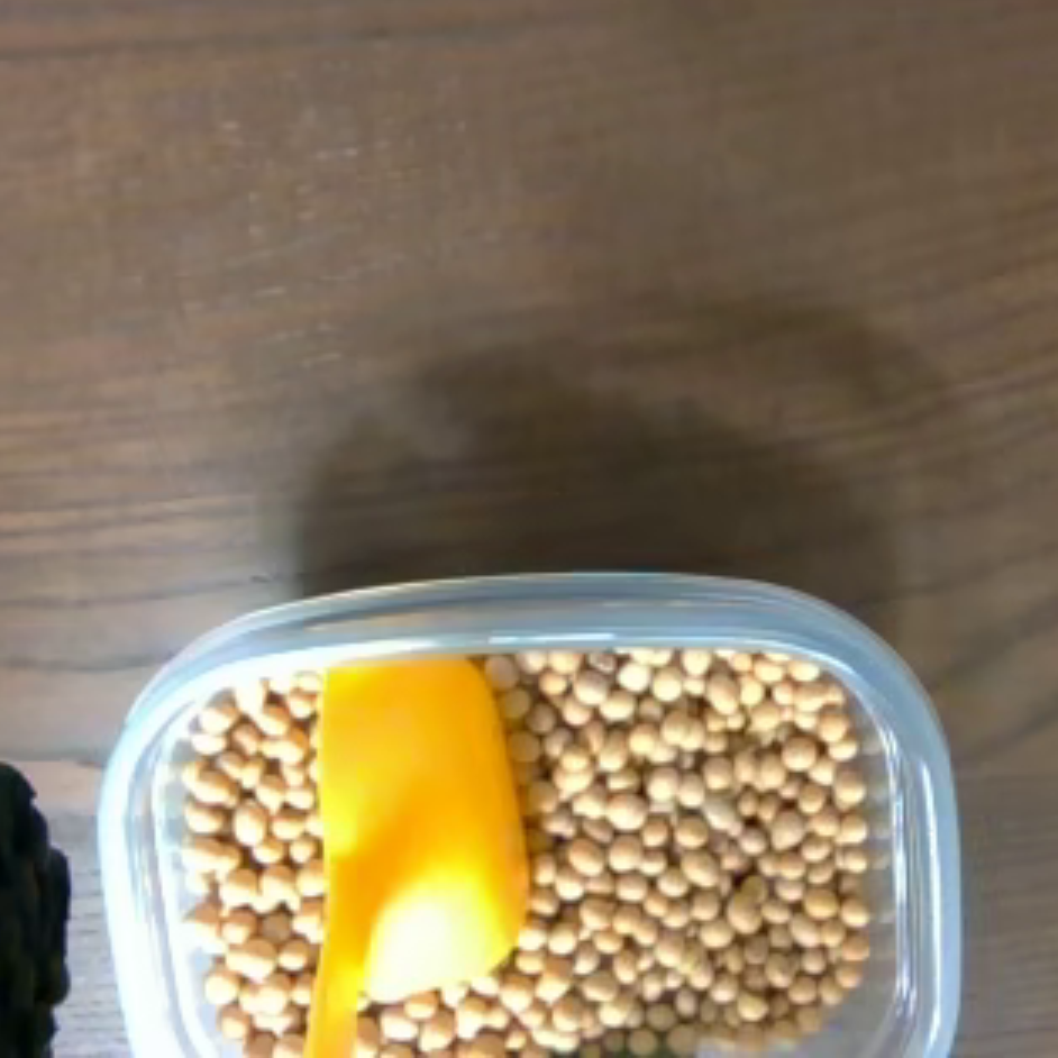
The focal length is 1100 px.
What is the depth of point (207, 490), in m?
0.270
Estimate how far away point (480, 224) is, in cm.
25.9
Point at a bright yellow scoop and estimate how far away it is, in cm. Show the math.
Position in the image: (419, 806)
Opposite edges: (416, 992), (428, 662)
Apparent size = √((428 - 416)² + (992 - 662)²) = 330 px
Real size ≈ 5.8 cm
Distance from the camera = focal length × real size / apparent size = 1100 × 5.8 / 330 = 19.3 cm
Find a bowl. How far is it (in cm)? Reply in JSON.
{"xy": [463, 618], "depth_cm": 20.1}
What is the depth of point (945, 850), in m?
0.198
